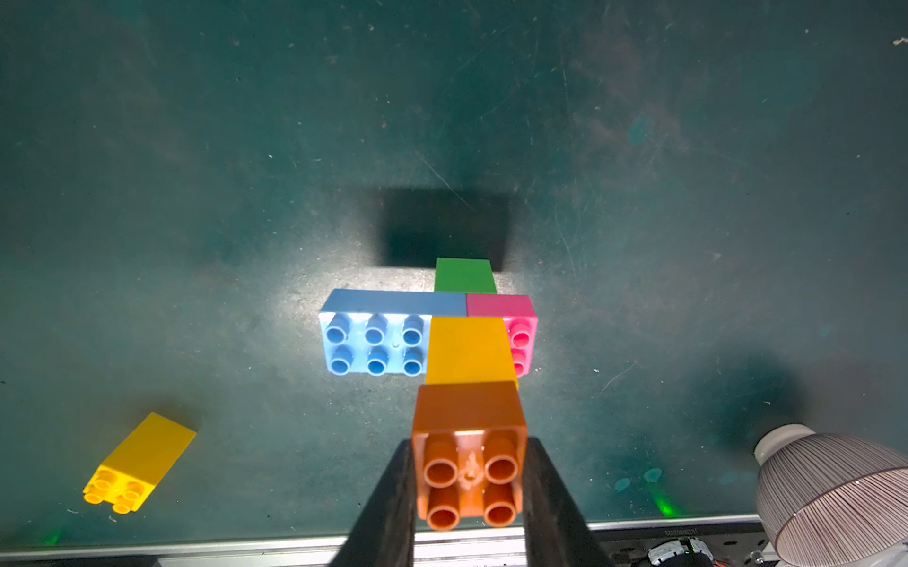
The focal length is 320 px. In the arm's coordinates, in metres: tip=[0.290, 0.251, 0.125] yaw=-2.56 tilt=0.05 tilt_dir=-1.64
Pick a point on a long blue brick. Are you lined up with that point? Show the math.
Long blue brick: at (376, 325)
Where the gripper would land: (461, 460)
Offset right in the picture: about -0.034 m
Offset up in the picture: about 0.013 m
Picture right, in the arm's axes = (cos(yaw), sin(yaw)) = (cos(-2.56), sin(-2.56)) = (-0.836, -0.549)
Picture up, in the arm's axes = (-sin(yaw), cos(yaw)) = (0.549, -0.836)
Move = offset right * picture right + offset up * picture up = -0.034 * (-0.836, -0.549) + 0.013 * (0.549, -0.836) = (0.036, 0.008) m
Goal = tip + move = (0.290, 0.251) + (0.036, 0.008) = (0.326, 0.259) m
Distance to move = sqrt(0.036^2 + 0.008^2) = 0.037 m
Lined up (within 0.02 m)? 0.037 >= 0.02, so no
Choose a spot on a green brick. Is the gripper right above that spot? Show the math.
Green brick: at (461, 276)
Where the gripper would land: (461, 460)
Offset right in the picture: about 0.003 m
Offset up in the picture: about 0.019 m
Picture right, in the arm's axes = (cos(yaw), sin(yaw)) = (cos(-2.56), sin(-2.56)) = (-0.836, -0.549)
Picture up, in the arm's axes = (-sin(yaw), cos(yaw)) = (0.549, -0.836)
Move = offset right * picture right + offset up * picture up = 0.003 * (-0.836, -0.549) + 0.019 * (0.549, -0.836) = (0.008, -0.018) m
Goal = tip + move = (0.290, 0.251) + (0.008, -0.018) = (0.298, 0.233) m
Distance to move = sqrt(0.008^2 + (-0.018)^2) = 0.01970 m
Lined up (within 0.02 m)? 0.01970 < 0.02, so yes
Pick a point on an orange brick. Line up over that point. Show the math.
Orange brick: at (468, 420)
Where the gripper would land: (461, 460)
Offset right in the picture: about 0.002 m
Offset up in the picture: about 0.016 m
Picture right, in the arm's axes = (cos(yaw), sin(yaw)) = (cos(-2.56), sin(-2.56)) = (-0.836, -0.549)
Picture up, in the arm's axes = (-sin(yaw), cos(yaw)) = (0.549, -0.836)
Move = offset right * picture right + offset up * picture up = 0.002 * (-0.836, -0.549) + 0.016 * (0.549, -0.836) = (0.007, -0.014) m
Goal = tip + move = (0.290, 0.251) + (0.007, -0.014) = (0.297, 0.237) m
Distance to move = sqrt(0.007^2 + (-0.014)^2) = 0.016 m
Lined up already (within 0.02 m)? 0.016 < 0.02, so yes
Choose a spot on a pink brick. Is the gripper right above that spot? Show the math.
Pink brick: at (512, 308)
Where the gripper would land: (461, 460)
Offset right in the picture: about 0.024 m
Offset up in the picture: about 0.017 m
Picture right, in the arm's axes = (cos(yaw), sin(yaw)) = (cos(-2.56), sin(-2.56)) = (-0.836, -0.549)
Picture up, in the arm's axes = (-sin(yaw), cos(yaw)) = (0.549, -0.836)
Move = offset right * picture right + offset up * picture up = 0.024 * (-0.836, -0.549) + 0.017 * (0.549, -0.836) = (-0.011, -0.027) m
Goal = tip + move = (0.290, 0.251) + (-0.011, -0.027) = (0.279, 0.224) m
Distance to move = sqrt((-0.011)^2 + (-0.027)^2) = 0.029 m
Lined up (within 0.02 m)? 0.029 >= 0.02, so no
